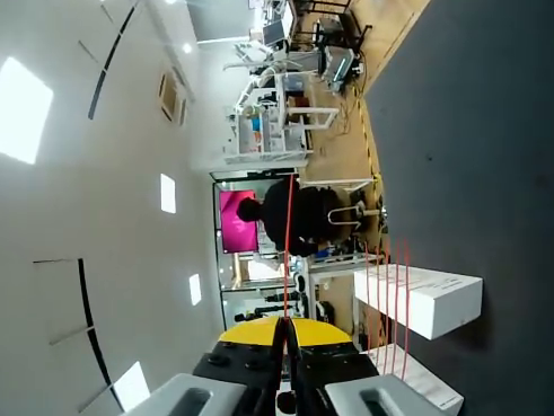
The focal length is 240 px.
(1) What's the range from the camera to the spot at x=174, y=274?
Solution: approx. 3.59m
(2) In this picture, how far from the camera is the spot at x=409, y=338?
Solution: approx. 0.42m
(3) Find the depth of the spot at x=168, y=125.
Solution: approx. 3.63m
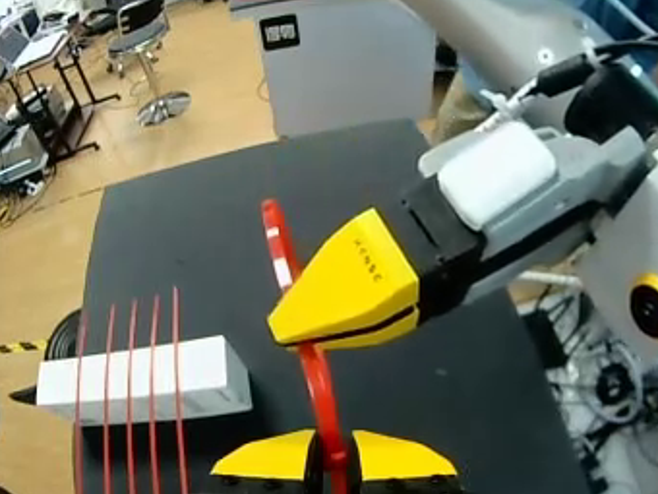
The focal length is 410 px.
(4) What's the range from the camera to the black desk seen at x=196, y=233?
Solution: approx. 0.70m
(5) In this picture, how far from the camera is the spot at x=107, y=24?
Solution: approx. 2.40m
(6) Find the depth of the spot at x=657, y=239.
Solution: approx. 0.10m
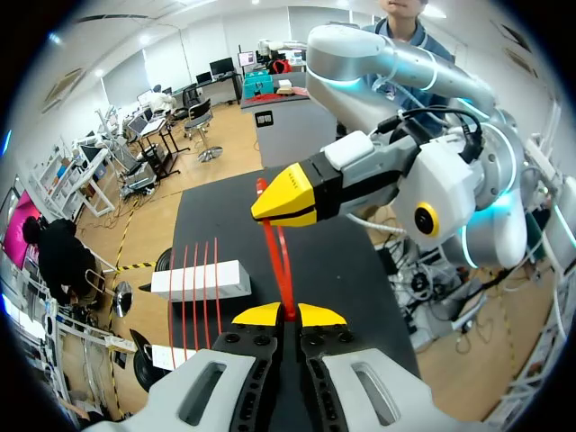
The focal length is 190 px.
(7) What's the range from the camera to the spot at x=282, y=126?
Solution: approx. 1.61m
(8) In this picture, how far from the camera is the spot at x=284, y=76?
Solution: approx. 2.08m
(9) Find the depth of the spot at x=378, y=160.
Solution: approx. 0.12m
